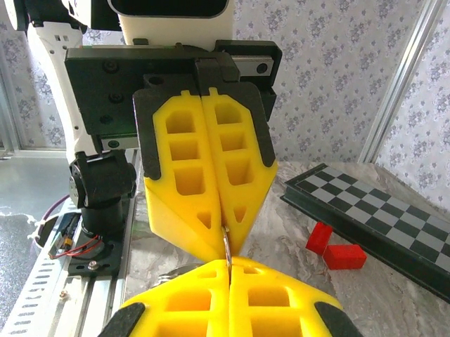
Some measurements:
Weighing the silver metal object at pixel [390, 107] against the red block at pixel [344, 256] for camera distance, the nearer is the red block.
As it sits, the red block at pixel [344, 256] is 3.1 centimeters tall.
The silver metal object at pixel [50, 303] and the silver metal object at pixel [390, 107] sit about 93.5 centimeters from each other.
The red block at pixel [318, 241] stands 2.4 centimeters high.
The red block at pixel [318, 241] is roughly 3.2 centimeters across.
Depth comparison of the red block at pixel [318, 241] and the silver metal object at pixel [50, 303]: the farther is the red block.
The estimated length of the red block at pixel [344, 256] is 6.8 centimeters.
